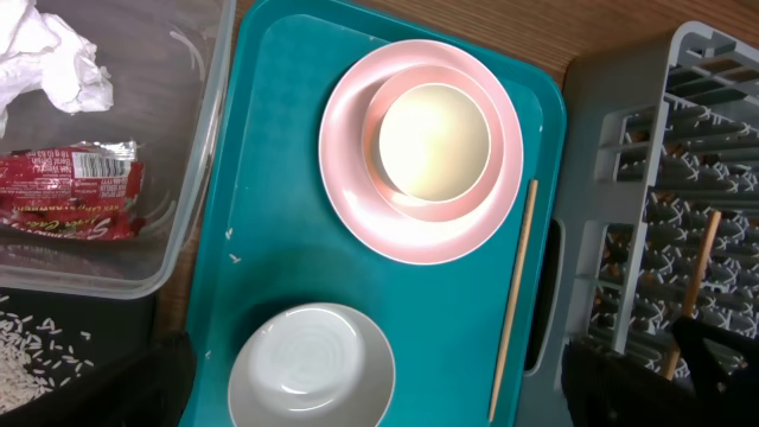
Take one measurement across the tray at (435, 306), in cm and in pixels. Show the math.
Real size ≈ 30.3 cm
Edge pixels: (208, 204), (540, 262)
Apparent size = √((540 − 208)² + (262 − 204)²) = 337 px
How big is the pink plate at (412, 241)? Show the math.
Real size ≈ 18.7 cm
Edge pixels: (421, 40), (421, 263)
Apparent size = 263 − 40 = 223 px
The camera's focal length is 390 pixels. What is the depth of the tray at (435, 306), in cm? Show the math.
Depth = focal length × real size / apparent size = 390 × 30.3 / 337 = 35.1 cm
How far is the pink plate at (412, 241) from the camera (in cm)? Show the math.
Depth = focal length × real size / apparent size = 390 × 18.7 / 223 = 32.7 cm
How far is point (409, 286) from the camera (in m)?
0.347
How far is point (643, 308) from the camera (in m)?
0.415
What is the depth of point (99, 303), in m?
0.272
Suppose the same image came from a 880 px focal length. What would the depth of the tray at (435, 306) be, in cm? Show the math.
Depth = focal length × real size / apparent size = 880 × 30.3 / 337 = 79.1 cm
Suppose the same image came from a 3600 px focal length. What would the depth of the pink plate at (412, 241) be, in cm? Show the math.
Depth = focal length × real size / apparent size = 3600 × 18.7 / 223 = 301.9 cm
